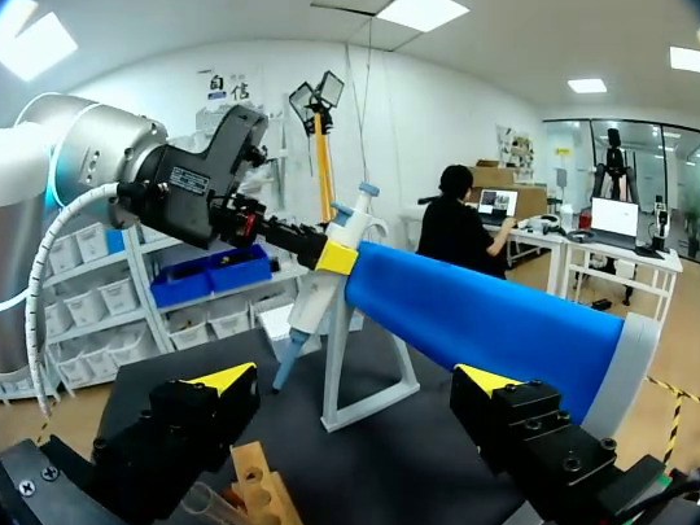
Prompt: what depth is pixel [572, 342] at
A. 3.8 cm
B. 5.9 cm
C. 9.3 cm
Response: C. 9.3 cm

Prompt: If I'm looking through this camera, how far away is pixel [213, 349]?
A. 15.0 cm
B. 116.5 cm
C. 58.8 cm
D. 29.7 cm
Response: C. 58.8 cm

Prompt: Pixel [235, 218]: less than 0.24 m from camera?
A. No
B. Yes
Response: B. Yes

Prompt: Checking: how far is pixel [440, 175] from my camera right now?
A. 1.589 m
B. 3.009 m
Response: B. 3.009 m

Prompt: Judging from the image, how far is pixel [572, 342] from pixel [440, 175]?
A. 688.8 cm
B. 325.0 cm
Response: B. 325.0 cm

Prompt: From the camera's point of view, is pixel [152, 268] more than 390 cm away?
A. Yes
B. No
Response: B. No

